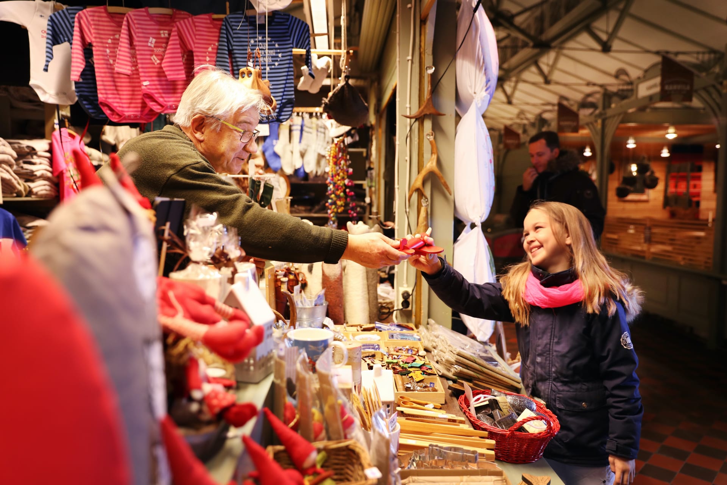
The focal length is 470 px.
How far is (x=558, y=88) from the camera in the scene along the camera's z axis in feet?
26.5

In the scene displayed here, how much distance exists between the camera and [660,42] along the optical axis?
254 inches

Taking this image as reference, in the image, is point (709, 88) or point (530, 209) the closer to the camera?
point (530, 209)

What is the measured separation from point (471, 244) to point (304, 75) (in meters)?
1.75

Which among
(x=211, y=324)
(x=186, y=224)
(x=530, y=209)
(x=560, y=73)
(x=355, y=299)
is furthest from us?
(x=560, y=73)

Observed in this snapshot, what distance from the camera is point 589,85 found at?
310 inches

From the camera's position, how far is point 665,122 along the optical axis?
698 cm

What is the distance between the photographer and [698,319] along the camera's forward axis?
19.6 ft

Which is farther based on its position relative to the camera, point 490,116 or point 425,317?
point 490,116

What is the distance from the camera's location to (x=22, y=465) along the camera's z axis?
0.45m

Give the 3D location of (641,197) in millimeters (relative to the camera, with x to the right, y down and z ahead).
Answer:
(4376, -705, 7316)

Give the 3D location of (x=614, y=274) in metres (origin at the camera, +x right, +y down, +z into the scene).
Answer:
(1.10, 0.14, 2.04)

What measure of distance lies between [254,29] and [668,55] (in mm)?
6064

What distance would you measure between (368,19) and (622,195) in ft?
17.7

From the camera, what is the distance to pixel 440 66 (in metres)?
2.92

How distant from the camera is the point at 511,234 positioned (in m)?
6.90

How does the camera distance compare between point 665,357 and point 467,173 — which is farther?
point 665,357

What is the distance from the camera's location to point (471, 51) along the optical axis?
9.25 feet

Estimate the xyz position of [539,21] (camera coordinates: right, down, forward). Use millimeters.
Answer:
(2678, -3378, 7105)

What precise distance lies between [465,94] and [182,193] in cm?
198

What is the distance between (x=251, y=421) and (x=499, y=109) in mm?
8315

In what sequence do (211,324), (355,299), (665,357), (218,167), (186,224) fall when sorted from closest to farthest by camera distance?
(211,324)
(186,224)
(218,167)
(355,299)
(665,357)

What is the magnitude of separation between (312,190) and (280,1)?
382 cm
